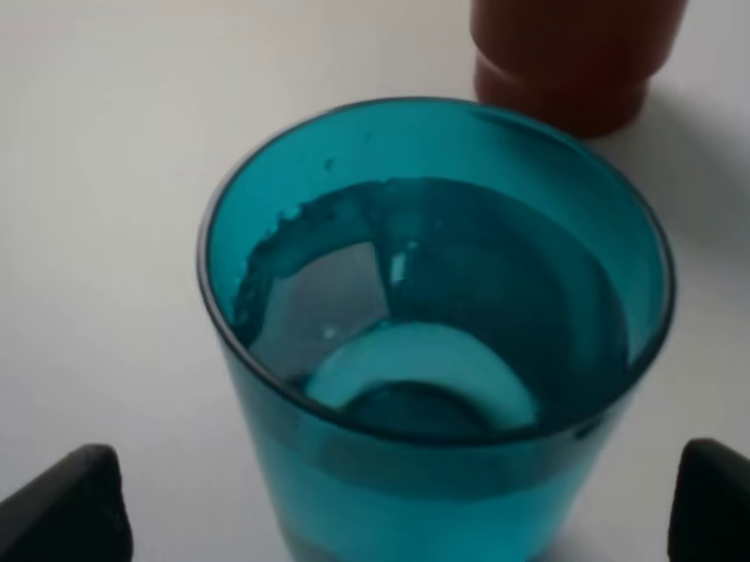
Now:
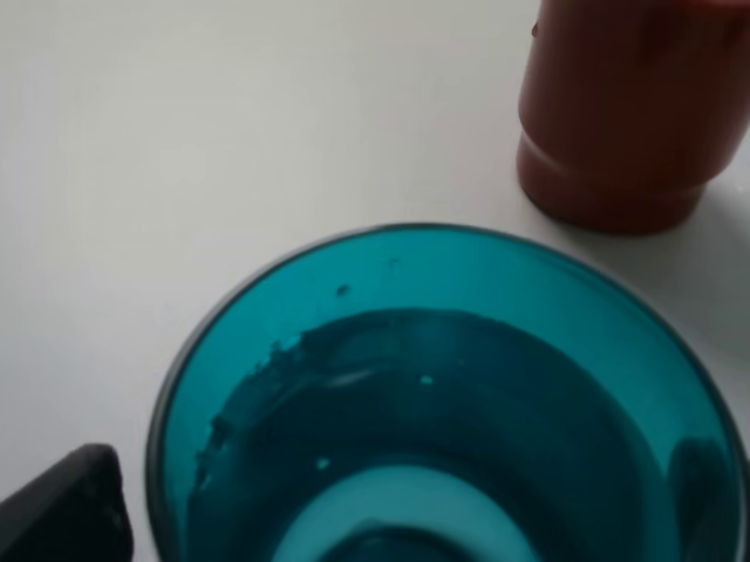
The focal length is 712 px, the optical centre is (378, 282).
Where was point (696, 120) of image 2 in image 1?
[632, 16]
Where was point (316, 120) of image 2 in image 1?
[280, 60]
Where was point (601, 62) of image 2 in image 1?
out of view
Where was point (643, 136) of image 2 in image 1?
[586, 37]
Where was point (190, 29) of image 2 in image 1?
out of view
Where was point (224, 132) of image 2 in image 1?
[193, 80]
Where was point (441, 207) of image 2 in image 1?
hidden
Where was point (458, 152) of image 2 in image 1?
[418, 78]
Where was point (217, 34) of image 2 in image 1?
out of view
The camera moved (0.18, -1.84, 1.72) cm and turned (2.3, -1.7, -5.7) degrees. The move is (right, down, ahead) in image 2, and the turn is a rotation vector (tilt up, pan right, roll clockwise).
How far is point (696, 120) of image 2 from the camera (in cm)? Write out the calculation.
Match in image 1: (632, 16)
Lens distortion: small
Corrected for the turn = (632, 16) rotated by (-2.3, 1.7, 5.7) degrees = (676, 73)
Shift in y = 73 - 120 = -47 px
Pixels from centre = 73 - 282 = -209 px
Depth = (focal length · move down - pixels from centre · move ahead) / shift = (712 · (-1.84) - (-209) · 1.72) / (-47) = (-1310.08 - (-359.48)) / (-47) = -950.6 / (-47) = 20.2 cm
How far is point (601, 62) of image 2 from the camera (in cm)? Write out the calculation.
Match in image 1: out of view, so can't triangulate
Depth by eye ≈ 20.3 cm
